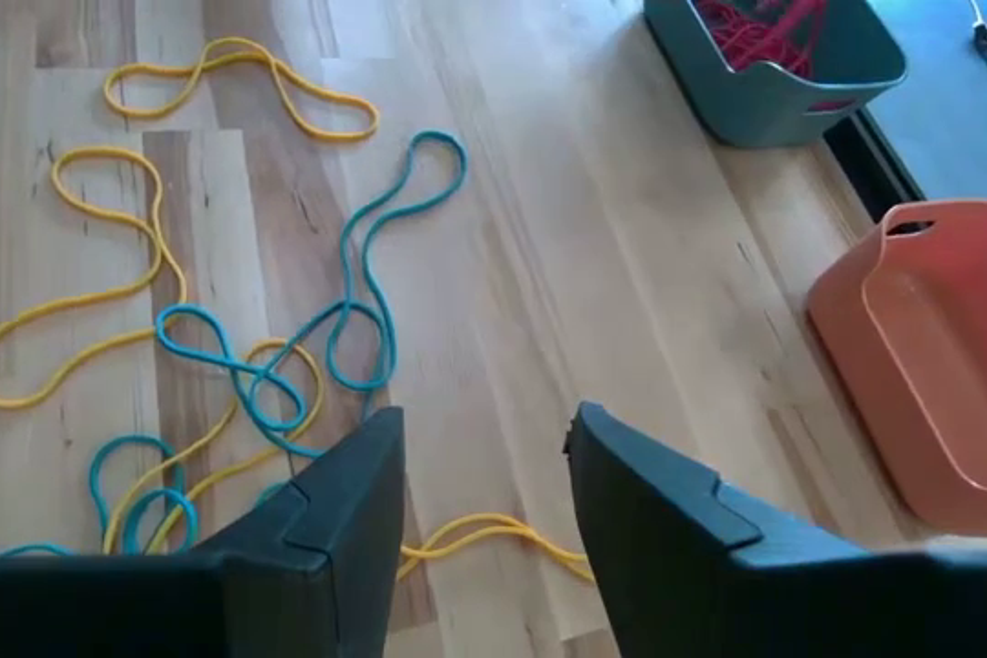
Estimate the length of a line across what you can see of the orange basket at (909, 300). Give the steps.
Actual span ≈ 14.2 cm
Opposite edges: (910, 205), (910, 507)
Span in pixels = 507 - 205 = 302 px
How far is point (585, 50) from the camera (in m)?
0.366
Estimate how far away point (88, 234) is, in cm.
24.3
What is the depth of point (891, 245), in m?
0.306
